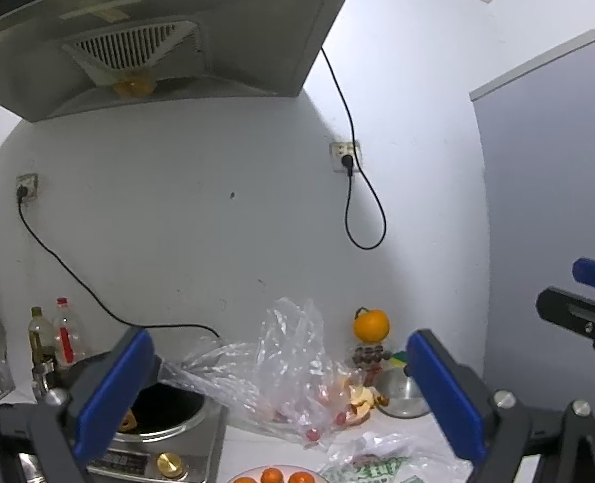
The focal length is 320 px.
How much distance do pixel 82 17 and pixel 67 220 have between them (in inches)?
23.24

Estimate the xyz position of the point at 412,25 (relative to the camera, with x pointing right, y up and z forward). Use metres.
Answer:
(0.463, 0.839, 0.961)

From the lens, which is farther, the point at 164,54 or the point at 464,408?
the point at 164,54

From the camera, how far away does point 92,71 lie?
599 millimetres

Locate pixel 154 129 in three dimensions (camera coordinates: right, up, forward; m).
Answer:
(-0.407, 0.326, 0.799)

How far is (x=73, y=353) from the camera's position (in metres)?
0.665

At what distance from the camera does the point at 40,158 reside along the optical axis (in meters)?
0.722

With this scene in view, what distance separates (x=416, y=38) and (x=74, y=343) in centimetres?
154.3

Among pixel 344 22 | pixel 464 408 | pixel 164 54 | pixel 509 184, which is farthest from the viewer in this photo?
pixel 344 22

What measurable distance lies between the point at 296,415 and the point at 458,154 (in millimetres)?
969

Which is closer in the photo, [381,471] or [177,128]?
[381,471]

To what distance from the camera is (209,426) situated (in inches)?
19.46

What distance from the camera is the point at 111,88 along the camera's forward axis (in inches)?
28.65

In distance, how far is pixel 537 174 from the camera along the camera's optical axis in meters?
0.579

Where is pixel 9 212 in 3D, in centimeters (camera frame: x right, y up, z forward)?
(-93.0, 9.8, 69.6)

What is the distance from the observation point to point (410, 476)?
15.96 inches

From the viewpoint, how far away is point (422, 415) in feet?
1.947

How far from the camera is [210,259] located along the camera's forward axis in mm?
831

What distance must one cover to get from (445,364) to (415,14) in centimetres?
136.9

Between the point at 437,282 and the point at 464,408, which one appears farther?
the point at 437,282

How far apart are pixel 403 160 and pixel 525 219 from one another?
0.433 meters

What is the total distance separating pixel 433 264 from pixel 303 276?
433mm

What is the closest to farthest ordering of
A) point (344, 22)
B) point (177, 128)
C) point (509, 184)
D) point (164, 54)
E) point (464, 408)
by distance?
1. point (464, 408)
2. point (164, 54)
3. point (509, 184)
4. point (177, 128)
5. point (344, 22)
